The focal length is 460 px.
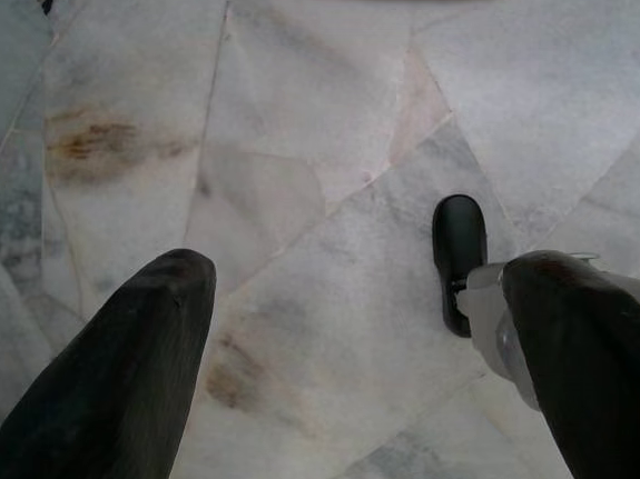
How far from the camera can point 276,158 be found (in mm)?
644

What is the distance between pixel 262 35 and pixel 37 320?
0.563 metres

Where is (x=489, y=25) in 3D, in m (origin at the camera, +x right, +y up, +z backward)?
(0.225, 0.286, -0.589)

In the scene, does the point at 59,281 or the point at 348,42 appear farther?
the point at 59,281

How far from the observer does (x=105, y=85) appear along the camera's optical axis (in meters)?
0.672

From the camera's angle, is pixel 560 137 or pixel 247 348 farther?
pixel 247 348

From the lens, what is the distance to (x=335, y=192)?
638 mm

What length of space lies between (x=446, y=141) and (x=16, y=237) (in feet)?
2.205

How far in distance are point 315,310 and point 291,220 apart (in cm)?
13.5

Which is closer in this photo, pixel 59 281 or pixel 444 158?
pixel 444 158

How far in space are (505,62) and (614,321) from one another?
2.010ft

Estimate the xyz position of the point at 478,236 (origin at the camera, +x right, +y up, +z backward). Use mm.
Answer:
(206, 5, -580)

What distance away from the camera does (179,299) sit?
78 millimetres

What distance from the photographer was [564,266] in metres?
0.086

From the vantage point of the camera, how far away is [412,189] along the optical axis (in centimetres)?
61.8

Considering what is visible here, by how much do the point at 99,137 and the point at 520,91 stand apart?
609mm

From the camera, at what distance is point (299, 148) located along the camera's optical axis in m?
0.638

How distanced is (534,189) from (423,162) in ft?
0.499

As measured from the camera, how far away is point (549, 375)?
0.078 m

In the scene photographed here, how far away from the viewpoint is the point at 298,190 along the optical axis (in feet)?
2.113

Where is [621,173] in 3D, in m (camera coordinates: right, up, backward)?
(0.396, 0.086, -0.578)
